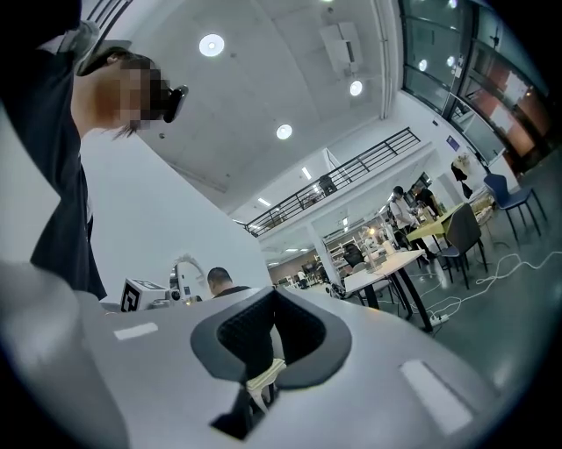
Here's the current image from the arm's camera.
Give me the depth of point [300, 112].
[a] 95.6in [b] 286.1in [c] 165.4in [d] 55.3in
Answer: c
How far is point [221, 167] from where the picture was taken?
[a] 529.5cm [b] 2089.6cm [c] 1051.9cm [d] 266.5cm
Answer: a
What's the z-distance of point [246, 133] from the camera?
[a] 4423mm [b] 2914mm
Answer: a
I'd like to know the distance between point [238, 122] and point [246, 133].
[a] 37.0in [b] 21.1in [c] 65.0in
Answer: b
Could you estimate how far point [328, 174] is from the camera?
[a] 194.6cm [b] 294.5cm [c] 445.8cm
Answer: c
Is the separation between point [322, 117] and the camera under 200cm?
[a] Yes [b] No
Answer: b
